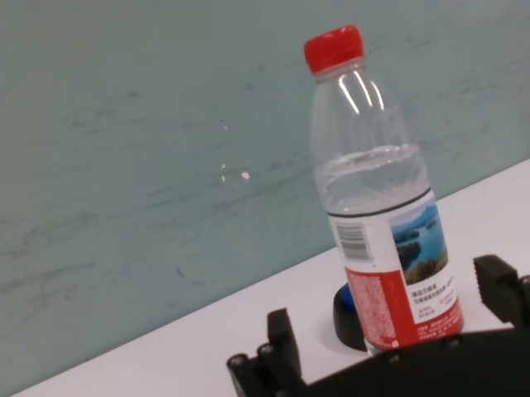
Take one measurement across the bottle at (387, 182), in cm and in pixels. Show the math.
Real span ≈ 6.2 cm
Opposite edges: (322, 202), (426, 172)
Apparent span = √((426 - 322)² + (202 - 172)²) = 108 px
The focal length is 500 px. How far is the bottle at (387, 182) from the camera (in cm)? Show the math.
Distance from the camera = focal length × real span / apparent span = 500 × 6.2 / 108 = 28.7 cm
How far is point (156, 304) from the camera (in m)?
0.54
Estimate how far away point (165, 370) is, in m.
0.45
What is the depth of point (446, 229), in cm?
58.6
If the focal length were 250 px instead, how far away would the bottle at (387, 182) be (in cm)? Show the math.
Distance from the camera = focal length × real span / apparent span = 250 × 6.2 / 108 = 14.4 cm
